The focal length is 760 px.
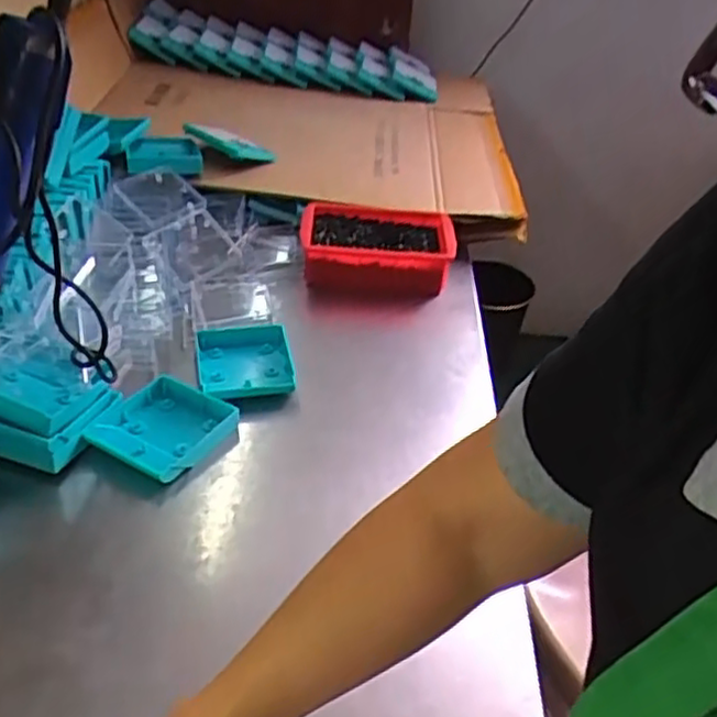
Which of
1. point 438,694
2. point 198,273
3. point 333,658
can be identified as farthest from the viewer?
point 198,273

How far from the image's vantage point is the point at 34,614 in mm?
589

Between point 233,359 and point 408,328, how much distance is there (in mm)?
235

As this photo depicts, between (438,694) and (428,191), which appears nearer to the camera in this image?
(438,694)

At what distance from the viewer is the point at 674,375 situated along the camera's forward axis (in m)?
0.265

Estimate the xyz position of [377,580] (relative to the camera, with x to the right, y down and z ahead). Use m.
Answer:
(0.010, 0.121, 0.413)

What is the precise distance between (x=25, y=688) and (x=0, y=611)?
6.9 cm

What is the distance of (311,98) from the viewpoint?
145.5 cm

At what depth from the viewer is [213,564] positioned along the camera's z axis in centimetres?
65.6

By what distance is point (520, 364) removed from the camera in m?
2.231

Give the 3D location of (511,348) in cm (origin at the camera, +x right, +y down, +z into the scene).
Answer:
(44.8, -3.0, 221.6)

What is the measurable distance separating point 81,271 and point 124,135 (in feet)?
1.104

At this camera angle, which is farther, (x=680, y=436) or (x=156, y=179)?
(x=156, y=179)

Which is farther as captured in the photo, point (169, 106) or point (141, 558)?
point (169, 106)

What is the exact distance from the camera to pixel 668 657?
23.7 centimetres

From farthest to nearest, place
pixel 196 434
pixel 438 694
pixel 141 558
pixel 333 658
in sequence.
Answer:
pixel 196 434 → pixel 141 558 → pixel 438 694 → pixel 333 658

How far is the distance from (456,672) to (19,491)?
427 mm

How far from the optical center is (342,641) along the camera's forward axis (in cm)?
41.3

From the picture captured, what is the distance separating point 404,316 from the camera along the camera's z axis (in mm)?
984

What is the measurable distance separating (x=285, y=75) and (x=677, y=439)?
4.482 feet

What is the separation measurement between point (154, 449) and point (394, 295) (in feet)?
1.291

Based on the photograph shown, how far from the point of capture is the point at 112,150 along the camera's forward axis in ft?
3.494

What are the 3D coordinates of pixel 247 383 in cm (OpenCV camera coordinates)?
(-12.2, 2.7, 83.6)
